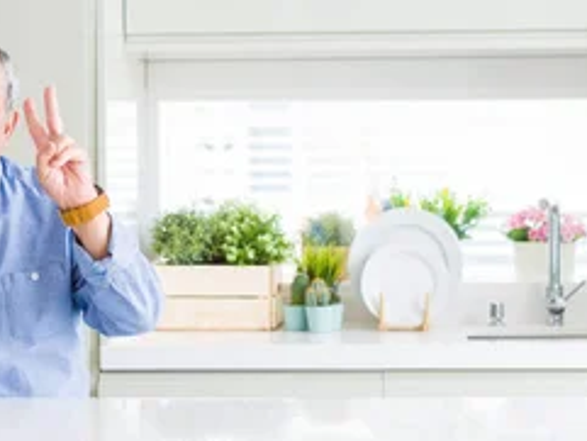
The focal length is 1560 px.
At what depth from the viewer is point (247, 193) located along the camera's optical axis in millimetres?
3866

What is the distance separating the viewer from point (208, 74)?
378 cm

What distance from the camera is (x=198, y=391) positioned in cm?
314

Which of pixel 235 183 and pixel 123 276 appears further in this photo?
pixel 235 183

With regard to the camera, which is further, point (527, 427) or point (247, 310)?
point (247, 310)

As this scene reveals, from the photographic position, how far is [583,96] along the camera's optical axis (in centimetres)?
379

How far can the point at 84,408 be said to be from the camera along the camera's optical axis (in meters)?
1.86

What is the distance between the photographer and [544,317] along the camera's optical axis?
373cm

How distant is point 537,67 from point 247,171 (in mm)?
755

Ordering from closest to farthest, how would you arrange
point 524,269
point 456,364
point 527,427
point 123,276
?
point 527,427 → point 123,276 → point 456,364 → point 524,269

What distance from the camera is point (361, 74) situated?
12.4ft

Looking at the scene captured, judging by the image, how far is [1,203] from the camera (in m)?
2.14

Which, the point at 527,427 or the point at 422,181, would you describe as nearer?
the point at 527,427

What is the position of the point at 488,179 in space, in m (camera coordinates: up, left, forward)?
(0.10, -0.48, 3.85)

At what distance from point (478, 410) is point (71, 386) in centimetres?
65

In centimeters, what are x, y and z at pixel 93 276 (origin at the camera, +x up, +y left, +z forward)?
(-8, 27, 209)

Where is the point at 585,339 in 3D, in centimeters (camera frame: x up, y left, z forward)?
(-27, -65, 347)

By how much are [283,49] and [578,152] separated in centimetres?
85

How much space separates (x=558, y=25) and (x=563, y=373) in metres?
0.77

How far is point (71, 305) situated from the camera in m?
2.18

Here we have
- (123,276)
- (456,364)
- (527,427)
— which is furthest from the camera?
(456,364)

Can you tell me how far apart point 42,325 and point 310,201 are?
69.4 inches

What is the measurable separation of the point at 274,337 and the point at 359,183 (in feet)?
2.29
